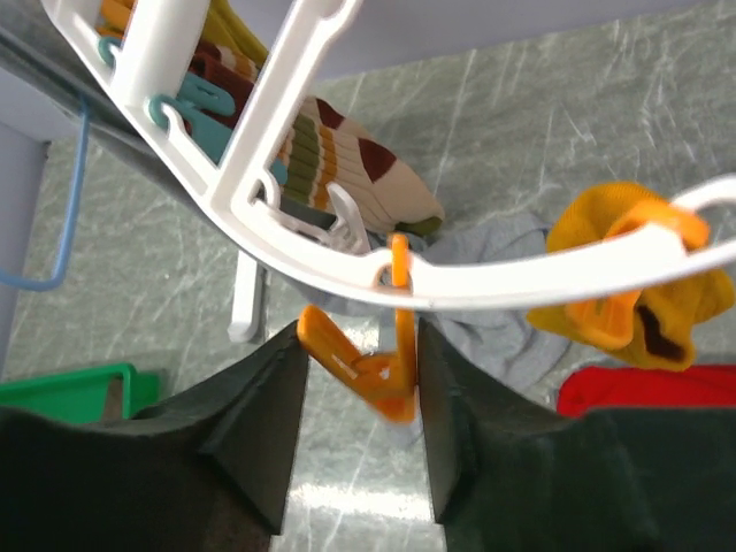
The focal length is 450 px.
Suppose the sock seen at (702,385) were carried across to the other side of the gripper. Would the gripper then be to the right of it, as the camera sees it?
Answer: yes
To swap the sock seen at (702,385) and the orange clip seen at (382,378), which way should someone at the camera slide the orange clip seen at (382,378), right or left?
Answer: right
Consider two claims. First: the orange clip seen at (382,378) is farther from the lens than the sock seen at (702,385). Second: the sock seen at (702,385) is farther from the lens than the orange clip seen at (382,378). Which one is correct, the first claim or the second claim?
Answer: the second claim
